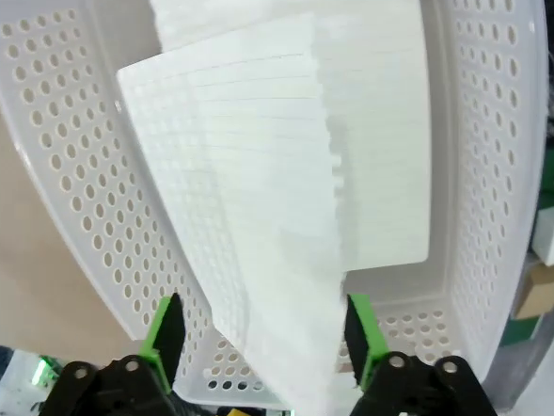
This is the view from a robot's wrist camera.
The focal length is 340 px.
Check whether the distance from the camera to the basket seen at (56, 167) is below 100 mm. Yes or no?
no
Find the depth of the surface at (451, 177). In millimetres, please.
182 mm
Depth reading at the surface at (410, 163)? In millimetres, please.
182 mm
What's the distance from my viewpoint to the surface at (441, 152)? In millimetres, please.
176 mm
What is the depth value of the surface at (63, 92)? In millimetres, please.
143 mm
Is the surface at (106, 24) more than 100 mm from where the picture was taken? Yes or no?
yes
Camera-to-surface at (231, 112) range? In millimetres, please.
178 mm
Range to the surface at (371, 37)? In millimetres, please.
149 mm
